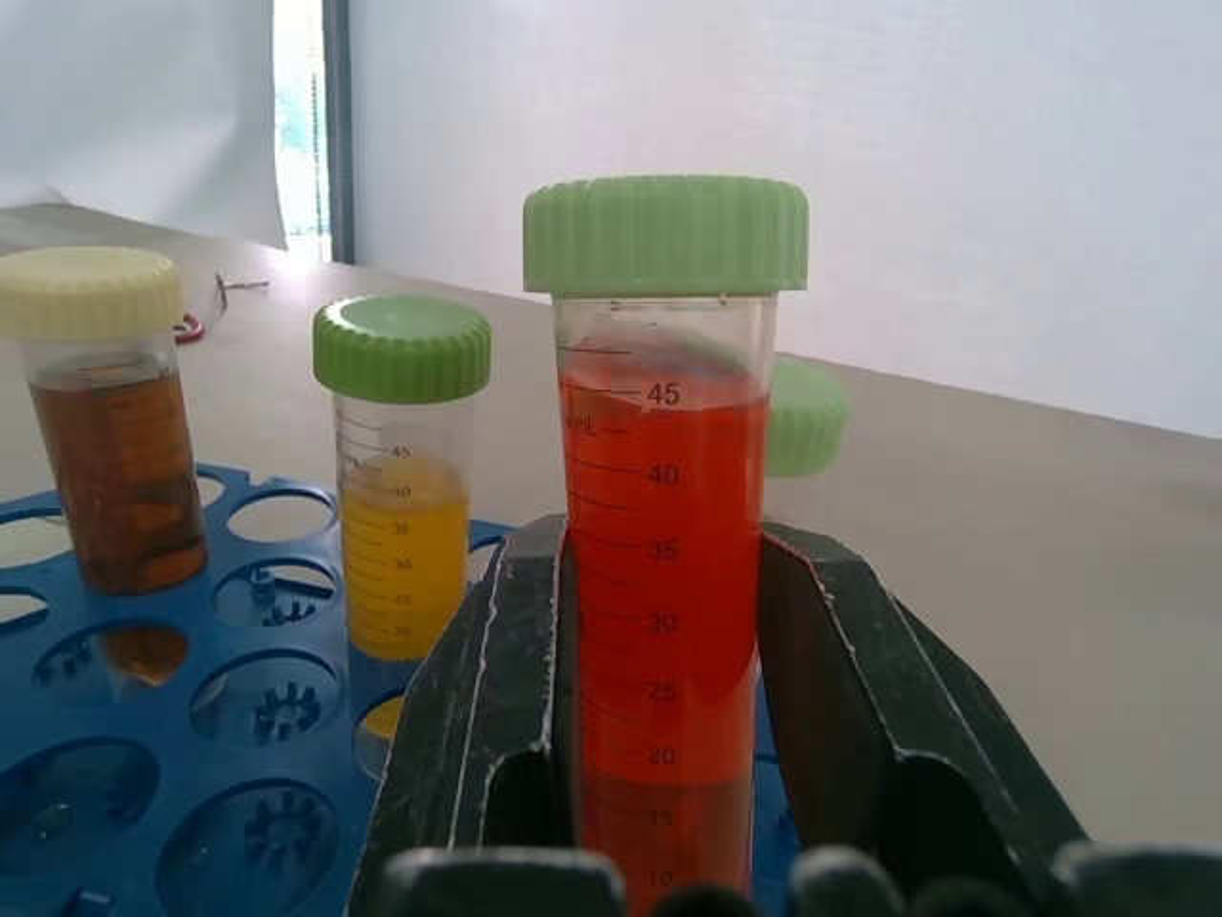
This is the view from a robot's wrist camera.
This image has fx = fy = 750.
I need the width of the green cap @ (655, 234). The width of the green cap @ (655, 234) is 1 cm.
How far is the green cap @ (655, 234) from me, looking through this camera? The green cap @ (655, 234) appears at a camera distance of 8 cm.
